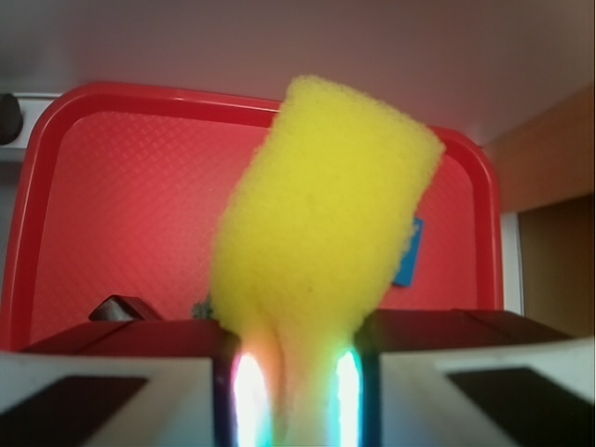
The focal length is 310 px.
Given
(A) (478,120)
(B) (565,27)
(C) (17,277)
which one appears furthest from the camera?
(A) (478,120)

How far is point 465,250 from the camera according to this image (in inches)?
11.06

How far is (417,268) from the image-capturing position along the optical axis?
0.271 metres

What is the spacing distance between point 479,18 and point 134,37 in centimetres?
22.6

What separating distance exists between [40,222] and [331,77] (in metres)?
0.253

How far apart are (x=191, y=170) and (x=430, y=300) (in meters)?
0.235

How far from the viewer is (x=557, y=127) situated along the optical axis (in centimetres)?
22.6

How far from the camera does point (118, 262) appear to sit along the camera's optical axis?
0.771 ft

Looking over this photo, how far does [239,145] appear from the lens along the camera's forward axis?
26.4 centimetres

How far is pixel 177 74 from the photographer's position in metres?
0.236

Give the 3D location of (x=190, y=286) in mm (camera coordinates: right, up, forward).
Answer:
(-73, -46, 240)

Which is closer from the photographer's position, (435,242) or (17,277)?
(17,277)

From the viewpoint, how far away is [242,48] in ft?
0.693

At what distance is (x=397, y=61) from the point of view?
0.701 ft

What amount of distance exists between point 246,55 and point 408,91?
13.0 centimetres

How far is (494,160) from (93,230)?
14.43 inches

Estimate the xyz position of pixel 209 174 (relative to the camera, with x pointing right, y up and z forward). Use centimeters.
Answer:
(-6.1, 4.5, 25.6)

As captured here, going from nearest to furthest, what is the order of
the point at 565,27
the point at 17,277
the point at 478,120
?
the point at 565,27 → the point at 17,277 → the point at 478,120

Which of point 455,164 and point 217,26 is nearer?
point 217,26

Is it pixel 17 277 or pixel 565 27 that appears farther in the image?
pixel 17 277

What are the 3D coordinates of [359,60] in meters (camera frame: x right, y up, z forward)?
(0.055, 0.120, 0.215)

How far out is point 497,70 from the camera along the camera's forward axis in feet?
0.685

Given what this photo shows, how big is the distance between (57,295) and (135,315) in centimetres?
8.4
